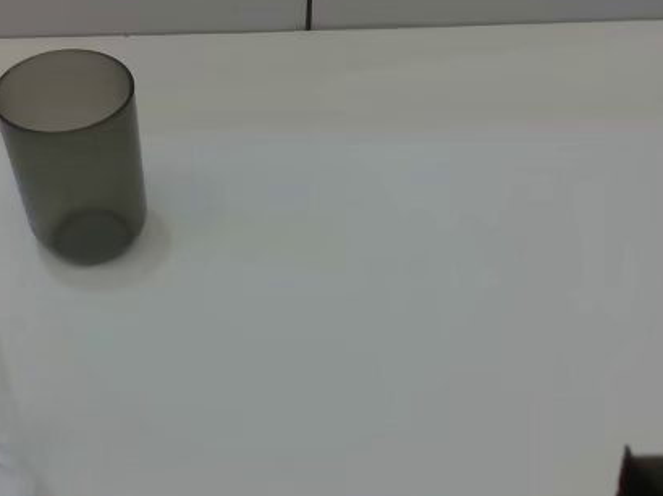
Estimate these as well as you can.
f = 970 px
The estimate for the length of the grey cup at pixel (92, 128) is 111 mm.
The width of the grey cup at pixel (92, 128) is 65 mm.
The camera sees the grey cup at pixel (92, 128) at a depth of 461 mm.
